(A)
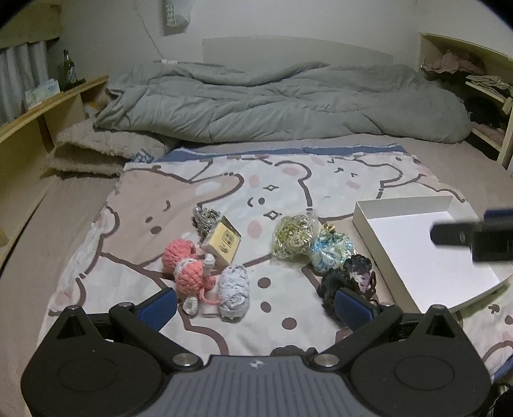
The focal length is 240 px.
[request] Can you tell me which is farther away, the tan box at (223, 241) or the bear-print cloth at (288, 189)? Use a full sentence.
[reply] From the camera's viewpoint, the farther of the tan box at (223, 241) and the bear-print cloth at (288, 189) is the bear-print cloth.
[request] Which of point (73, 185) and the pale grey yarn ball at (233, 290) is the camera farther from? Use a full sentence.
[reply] Comparing point (73, 185) with the pale grey yarn ball at (233, 290), the object at greater depth is point (73, 185).
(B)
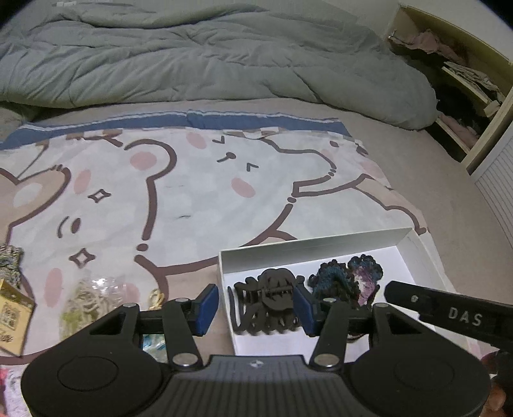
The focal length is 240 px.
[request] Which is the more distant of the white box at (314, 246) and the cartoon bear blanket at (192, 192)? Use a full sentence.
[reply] Comparing the cartoon bear blanket at (192, 192) and the white box at (314, 246), the more distant object is the cartoon bear blanket.
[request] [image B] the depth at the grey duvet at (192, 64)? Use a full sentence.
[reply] The distance between the lens and the grey duvet at (192, 64) is 47.6 cm.
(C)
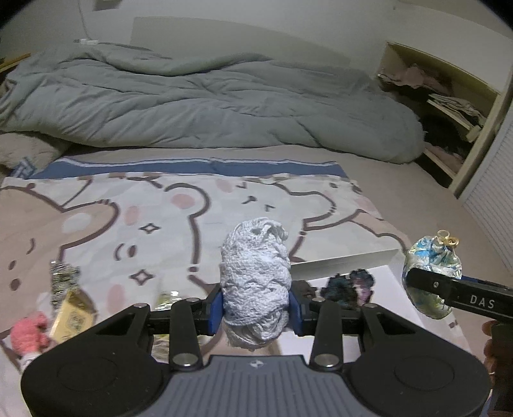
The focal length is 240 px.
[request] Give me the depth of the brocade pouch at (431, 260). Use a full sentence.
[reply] The distance from the camera to the brocade pouch at (431, 260) comes out to 18.7 cm.
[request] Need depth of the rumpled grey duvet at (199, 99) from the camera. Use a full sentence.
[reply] The range from the camera to the rumpled grey duvet at (199, 99) is 65.8 cm.
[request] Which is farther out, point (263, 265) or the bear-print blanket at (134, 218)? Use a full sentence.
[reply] Checking point (263, 265) against the bear-print blanket at (134, 218), the farther from the camera turns out to be the bear-print blanket at (134, 218).
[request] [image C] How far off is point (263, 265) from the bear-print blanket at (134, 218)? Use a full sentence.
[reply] The bear-print blanket at (134, 218) and point (263, 265) sit about 35.0 cm from each other.
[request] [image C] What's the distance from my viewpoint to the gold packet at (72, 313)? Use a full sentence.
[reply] In camera coordinates, the gold packet at (72, 313) has a depth of 22.3 cm.
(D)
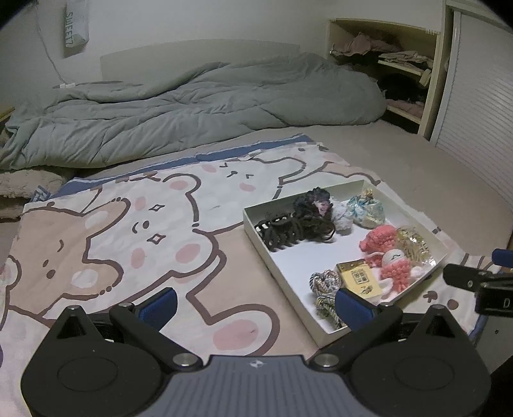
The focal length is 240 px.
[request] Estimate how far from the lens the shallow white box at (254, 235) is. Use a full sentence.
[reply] Along the camera's viewing axis, the shallow white box at (254, 235) is 39.4 cm out.
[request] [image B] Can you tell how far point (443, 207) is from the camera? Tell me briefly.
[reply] The camera sees point (443, 207) at a depth of 51.6 cm.
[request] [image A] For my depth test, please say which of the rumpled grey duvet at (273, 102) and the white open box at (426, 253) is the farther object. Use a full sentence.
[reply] In terms of distance to the camera, between the rumpled grey duvet at (273, 102) and the white open box at (426, 253) the larger belongs to the rumpled grey duvet.
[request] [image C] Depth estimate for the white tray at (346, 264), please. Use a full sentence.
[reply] The camera is separated from the white tray at (346, 264) by 40.0 cm.
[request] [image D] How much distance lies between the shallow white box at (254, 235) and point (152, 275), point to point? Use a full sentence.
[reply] Measured point to point, the shallow white box at (254, 235) and point (152, 275) are 18.3 cm apart.
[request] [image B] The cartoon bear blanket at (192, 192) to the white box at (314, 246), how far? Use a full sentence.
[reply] The actual distance between the cartoon bear blanket at (192, 192) and the white box at (314, 246) is close to 18.4 cm.
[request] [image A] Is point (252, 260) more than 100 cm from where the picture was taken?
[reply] No.
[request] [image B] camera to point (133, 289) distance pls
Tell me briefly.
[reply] From the lens, point (133, 289) is about 23.4 cm away.
